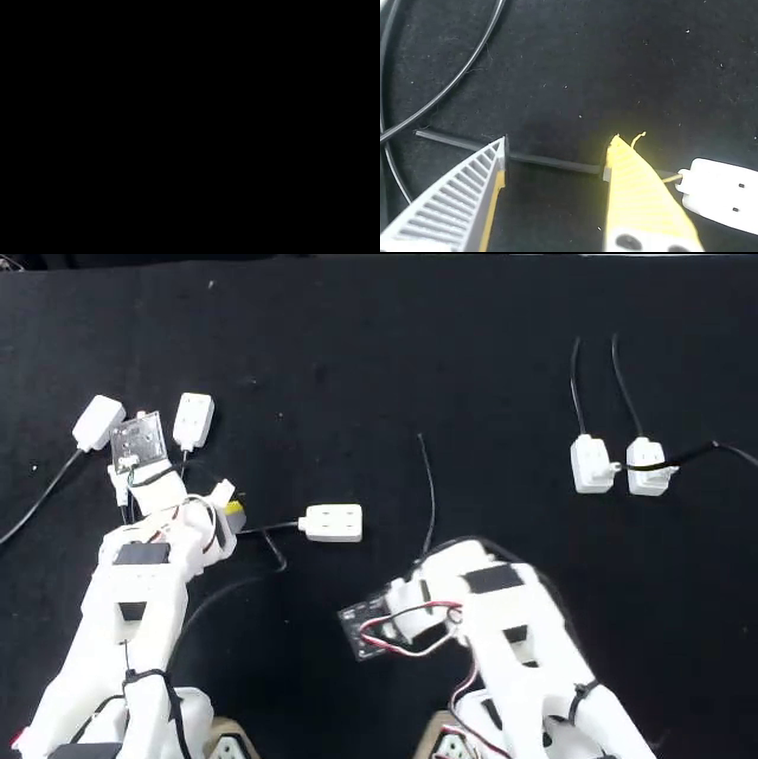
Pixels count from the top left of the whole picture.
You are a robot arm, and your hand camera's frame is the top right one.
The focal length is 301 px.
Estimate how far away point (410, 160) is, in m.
0.139
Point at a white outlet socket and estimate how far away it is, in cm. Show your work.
Pixel: (724, 192)
Edge pixels: (713, 220), (727, 164)
Size in the image = sqrt((727 - 713)^2 + (220 - 164)^2) = 58 px
True size: about 2.8 cm
Depth = focal length * true size / size in the image = 301 * 2.8 / 58 = 14.5 cm
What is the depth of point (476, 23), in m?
0.149
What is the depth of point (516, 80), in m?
0.152
